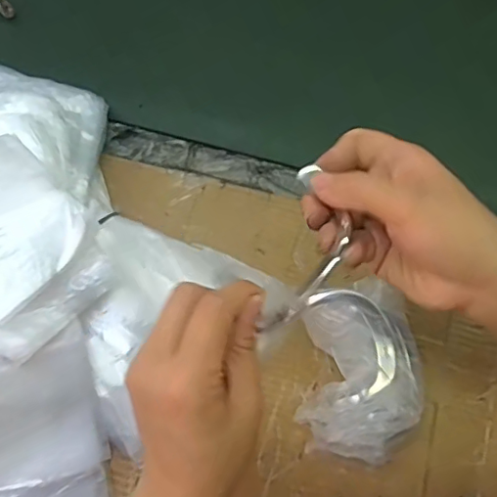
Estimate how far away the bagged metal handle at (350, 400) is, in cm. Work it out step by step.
Edges: (366, 277), (366, 464)
True span ≈ 15.0 cm
Apparent span = 464 − 277 = 187 px
Focal length ≈ 570 px
Depth = focal length × true span / apparent span = 570 × 15.0 / 187 = 45.7 cm
